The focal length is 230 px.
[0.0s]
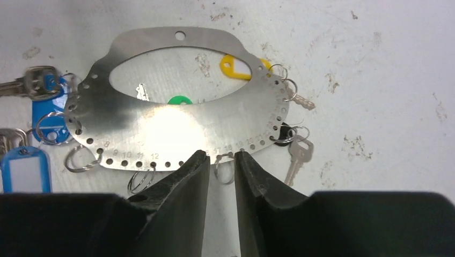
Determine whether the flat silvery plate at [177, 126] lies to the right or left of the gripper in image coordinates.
left
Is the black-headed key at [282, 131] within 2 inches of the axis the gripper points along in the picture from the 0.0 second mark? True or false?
false
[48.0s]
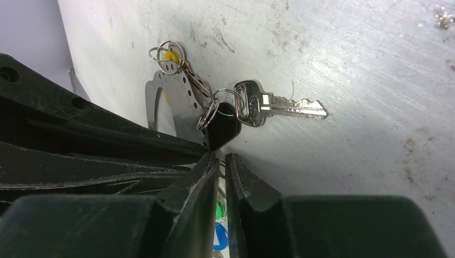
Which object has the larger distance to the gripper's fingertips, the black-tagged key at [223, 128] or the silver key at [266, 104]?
silver key
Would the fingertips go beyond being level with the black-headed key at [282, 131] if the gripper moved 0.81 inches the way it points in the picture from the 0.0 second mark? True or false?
false
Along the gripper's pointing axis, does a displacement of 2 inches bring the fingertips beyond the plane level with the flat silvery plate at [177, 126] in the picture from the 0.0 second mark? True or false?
true
